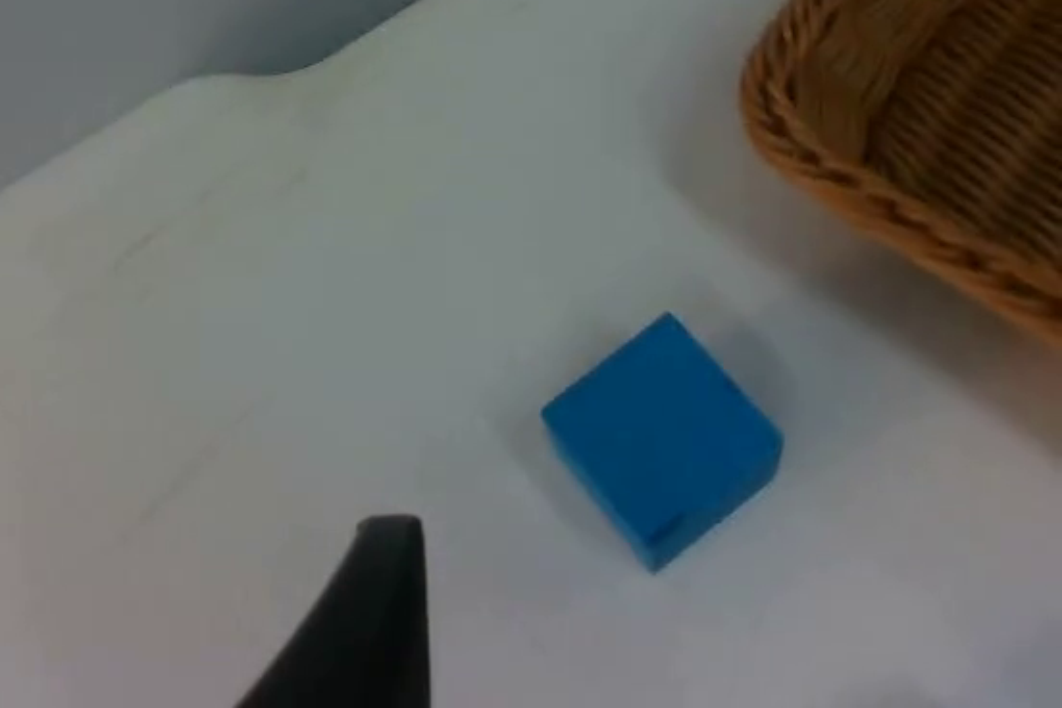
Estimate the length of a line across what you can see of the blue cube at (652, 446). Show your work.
Actual span ≈ 5.1 cm
Opposite edges: (591, 496), (735, 381)
Span in pixels = √((735 - 591)² + (496 - 381)²) = 184 px
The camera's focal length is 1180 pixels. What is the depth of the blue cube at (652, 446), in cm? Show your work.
Distance from the camera = focal length × actual span / span in pixels = 1180 × 5.1 / 184 = 32.7 cm
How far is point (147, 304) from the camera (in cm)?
43.2
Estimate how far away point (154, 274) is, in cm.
43.7
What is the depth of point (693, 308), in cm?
39.1
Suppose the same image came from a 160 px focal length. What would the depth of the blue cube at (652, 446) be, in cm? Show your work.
Distance from the camera = focal length × actual span / span in pixels = 160 × 5.1 / 184 = 4.4 cm
